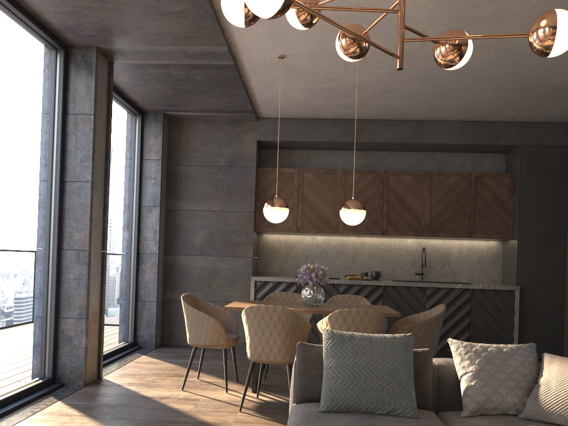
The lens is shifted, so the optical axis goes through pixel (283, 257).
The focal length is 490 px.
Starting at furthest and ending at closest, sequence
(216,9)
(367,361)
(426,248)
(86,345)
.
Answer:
(426,248)
(86,345)
(216,9)
(367,361)

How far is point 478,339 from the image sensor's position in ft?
20.3

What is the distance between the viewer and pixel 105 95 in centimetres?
460

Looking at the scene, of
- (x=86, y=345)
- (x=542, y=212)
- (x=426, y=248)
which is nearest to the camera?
(x=86, y=345)

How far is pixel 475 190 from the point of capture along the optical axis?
21.1ft

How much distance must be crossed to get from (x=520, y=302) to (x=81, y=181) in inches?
209

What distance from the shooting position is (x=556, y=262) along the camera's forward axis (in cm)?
620

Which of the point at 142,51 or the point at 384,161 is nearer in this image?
the point at 142,51

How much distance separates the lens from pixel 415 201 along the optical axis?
6.48 m

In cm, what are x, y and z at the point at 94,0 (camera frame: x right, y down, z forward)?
(-137, -186, 354)

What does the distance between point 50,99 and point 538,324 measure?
602 centimetres

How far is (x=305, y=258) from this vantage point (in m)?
6.91

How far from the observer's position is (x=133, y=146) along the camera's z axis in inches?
239

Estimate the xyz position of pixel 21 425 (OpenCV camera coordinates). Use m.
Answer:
(-1.77, 1.13, 3.31)

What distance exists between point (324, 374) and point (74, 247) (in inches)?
107

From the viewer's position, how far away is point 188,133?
6.54m

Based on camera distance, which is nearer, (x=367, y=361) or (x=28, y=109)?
(x=367, y=361)

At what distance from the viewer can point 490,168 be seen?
22.2 feet

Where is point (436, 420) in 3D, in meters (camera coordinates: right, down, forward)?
(0.80, 0.86, 2.58)

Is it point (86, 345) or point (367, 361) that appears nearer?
point (367, 361)

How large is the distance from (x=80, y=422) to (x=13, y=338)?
915mm

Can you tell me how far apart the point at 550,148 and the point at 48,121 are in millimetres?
5767

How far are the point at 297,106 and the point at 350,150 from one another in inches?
49.4
